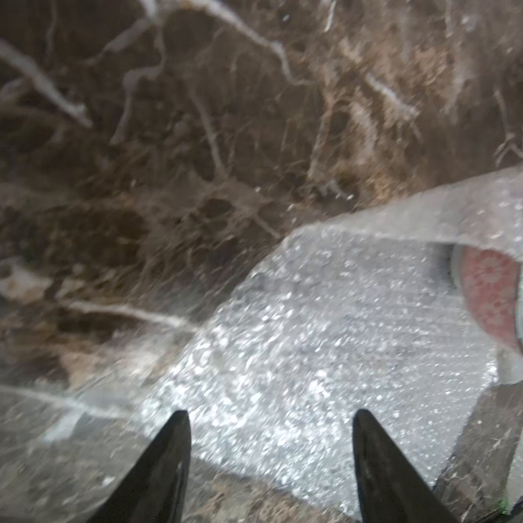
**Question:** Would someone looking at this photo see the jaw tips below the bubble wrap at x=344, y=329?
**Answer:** yes

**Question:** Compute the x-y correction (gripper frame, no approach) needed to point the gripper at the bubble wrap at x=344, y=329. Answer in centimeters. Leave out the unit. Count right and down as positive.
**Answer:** [4.7, 3.0]

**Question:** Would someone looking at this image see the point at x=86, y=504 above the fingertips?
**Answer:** no

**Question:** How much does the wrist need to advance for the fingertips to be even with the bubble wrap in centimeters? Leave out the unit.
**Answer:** 8.3

